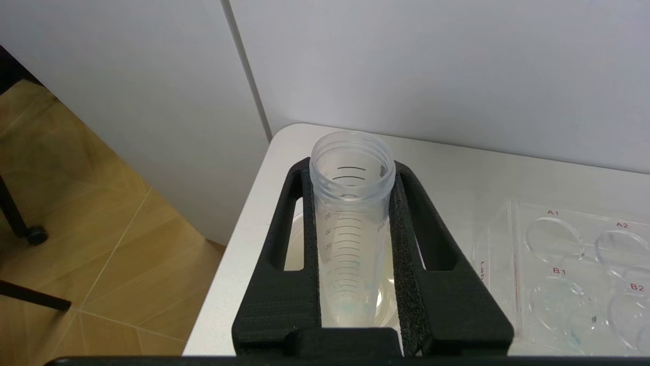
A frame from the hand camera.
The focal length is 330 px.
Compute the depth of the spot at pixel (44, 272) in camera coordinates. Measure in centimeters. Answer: Roughly 119.3 centimeters
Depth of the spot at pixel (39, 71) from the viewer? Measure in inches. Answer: Roughly 19.5 inches
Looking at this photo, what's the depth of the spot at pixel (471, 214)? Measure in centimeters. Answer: Roughly 28.9 centimeters
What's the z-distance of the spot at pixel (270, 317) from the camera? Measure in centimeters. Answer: Roughly 6.9 centimeters
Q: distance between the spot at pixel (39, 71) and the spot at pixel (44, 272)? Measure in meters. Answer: Roughly 1.043 meters
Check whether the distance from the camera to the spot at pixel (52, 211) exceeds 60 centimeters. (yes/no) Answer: Yes
